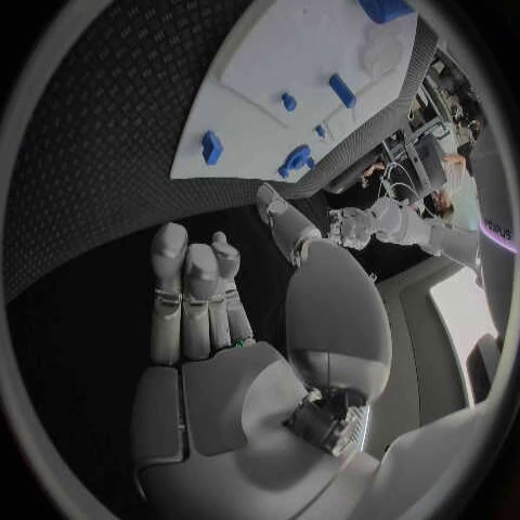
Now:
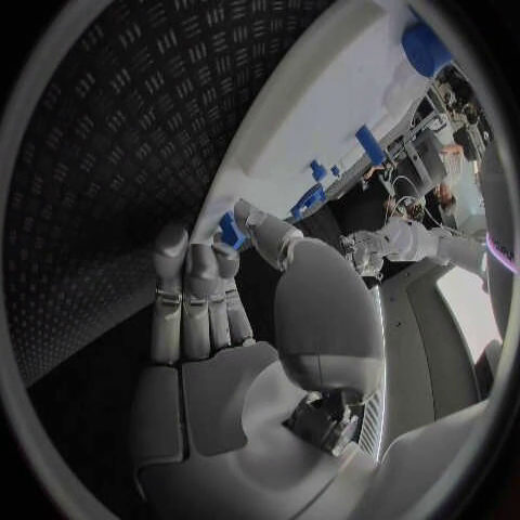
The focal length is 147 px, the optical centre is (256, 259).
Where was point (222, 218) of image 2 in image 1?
[205, 137]
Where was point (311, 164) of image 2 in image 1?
[282, 96]
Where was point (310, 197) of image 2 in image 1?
[295, 157]
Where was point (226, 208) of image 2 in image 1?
[208, 127]
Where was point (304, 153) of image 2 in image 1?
[272, 79]
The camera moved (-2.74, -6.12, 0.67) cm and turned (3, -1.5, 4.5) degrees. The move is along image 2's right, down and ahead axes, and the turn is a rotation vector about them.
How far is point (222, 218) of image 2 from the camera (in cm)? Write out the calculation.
Match in image 1: (205, 137)
Lens distortion: too large to triangulate
Estimated depth ≈ 12.7 cm
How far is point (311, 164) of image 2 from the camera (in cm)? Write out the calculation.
Match in image 1: (282, 96)
Lens distortion: too large to triangulate
Estimated depth ≈ 11.0 cm
